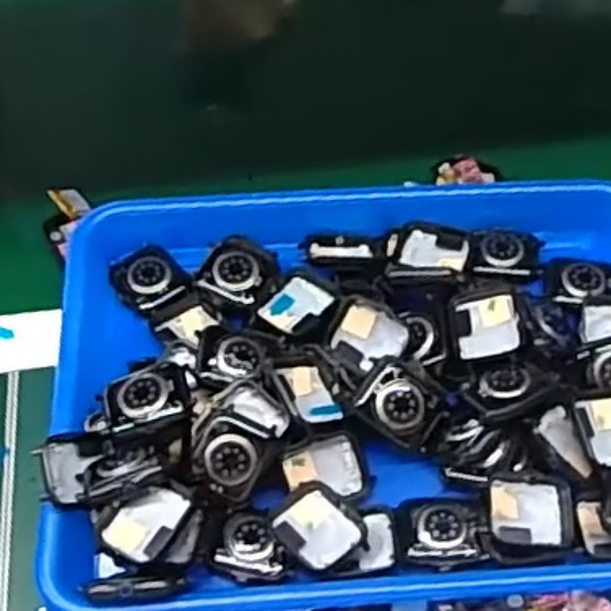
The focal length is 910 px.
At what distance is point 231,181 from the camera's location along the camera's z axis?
4.817 feet

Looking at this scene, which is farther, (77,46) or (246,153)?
(246,153)

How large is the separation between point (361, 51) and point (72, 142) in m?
0.447

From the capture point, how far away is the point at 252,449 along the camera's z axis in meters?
0.426

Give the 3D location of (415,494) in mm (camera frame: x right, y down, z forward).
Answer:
(54, 94, 439)

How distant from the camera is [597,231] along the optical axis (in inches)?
20.40

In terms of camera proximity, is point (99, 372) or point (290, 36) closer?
point (99, 372)

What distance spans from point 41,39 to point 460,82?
0.637m

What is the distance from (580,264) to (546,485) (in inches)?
5.45

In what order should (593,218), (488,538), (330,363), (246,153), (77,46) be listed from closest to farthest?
(488,538) < (330,363) < (593,218) < (77,46) < (246,153)

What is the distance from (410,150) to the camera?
1533 mm

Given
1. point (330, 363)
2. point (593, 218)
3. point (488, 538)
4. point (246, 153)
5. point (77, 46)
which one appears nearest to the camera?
point (488, 538)

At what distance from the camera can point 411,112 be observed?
1.500 metres

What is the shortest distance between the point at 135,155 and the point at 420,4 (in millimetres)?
480

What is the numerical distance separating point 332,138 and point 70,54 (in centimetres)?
40.9

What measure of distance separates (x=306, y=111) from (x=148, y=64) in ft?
0.807

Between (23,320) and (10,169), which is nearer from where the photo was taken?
(23,320)

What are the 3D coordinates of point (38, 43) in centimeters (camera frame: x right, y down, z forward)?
(-35.2, -34.1, 128.5)

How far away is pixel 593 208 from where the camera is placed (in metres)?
0.519

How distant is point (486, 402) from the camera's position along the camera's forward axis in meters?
0.438

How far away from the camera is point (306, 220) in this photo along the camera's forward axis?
54.1 cm

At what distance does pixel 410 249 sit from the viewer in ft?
1.690

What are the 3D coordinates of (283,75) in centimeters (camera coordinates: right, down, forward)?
(-3.1, -33.9, 143.1)
